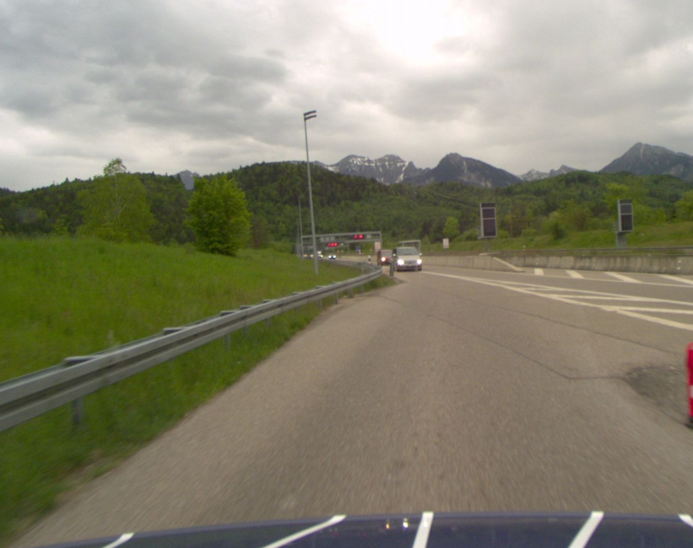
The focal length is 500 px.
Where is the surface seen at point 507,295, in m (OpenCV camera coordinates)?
(5.38, 0.72, 15.88)

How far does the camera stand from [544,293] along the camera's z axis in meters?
16.1

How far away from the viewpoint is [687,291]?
46.4ft

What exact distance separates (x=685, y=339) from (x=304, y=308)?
323 inches

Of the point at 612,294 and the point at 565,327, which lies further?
the point at 612,294

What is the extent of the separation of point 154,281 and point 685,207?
66.9m

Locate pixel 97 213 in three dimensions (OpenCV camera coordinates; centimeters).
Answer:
(-1892, -484, 4318)

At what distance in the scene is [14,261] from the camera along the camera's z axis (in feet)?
52.6

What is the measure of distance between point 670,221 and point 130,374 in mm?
65237

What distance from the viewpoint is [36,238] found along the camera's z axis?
2391cm

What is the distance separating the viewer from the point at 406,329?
431 inches

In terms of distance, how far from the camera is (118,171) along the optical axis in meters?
44.9

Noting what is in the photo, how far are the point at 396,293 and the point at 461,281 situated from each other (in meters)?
5.18

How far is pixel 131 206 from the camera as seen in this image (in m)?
44.0

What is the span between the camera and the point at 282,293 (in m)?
18.5

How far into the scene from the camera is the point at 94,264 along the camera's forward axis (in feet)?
57.7

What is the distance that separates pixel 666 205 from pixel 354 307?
60.3 m

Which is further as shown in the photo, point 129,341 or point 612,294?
point 612,294

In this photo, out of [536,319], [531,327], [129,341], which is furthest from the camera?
[536,319]

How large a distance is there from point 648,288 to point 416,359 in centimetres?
1228

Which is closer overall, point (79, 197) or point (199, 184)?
point (199, 184)

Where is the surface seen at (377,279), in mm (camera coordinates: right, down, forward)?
(1583, 207, 22406)

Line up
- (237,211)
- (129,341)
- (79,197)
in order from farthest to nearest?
(79,197)
(237,211)
(129,341)
